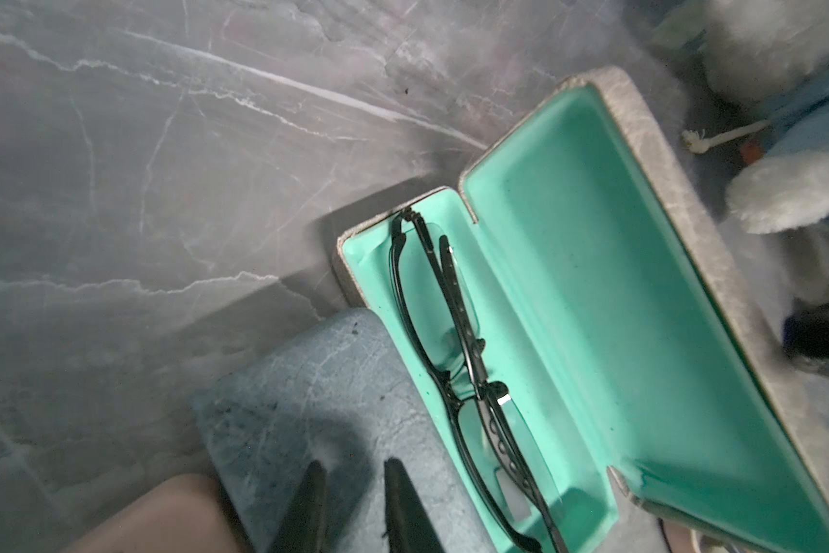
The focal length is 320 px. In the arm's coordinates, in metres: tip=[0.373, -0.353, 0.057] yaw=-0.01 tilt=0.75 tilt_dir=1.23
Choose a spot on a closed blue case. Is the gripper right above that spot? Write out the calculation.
Closed blue case: pixel (305, 393)
Spot straight below the gripper: (363, 469)
Error right in the image ≈ -0.018 m
Error up in the image ≈ 0.022 m
Image right, in the arm's axes = (cos(yaw), sin(yaw)) = (cos(-0.01), sin(-0.01)) = (1.000, -0.010)
Image up, in the arm's axes = (-sin(yaw), cos(yaw)) = (0.010, 1.000)
Move = error right × image right + error up × image up = -0.018 × (1.000, -0.010) + 0.022 × (0.010, 1.000) = (-0.018, 0.022) m
Goal = tip + move = (0.373, -0.353) + (-0.018, 0.022) = (0.355, -0.331) m
Distance to move = √((-0.018)² + 0.022²) = 0.028 m
Lined up (within 0.02 m)? 0.028 ≥ 0.02, so no
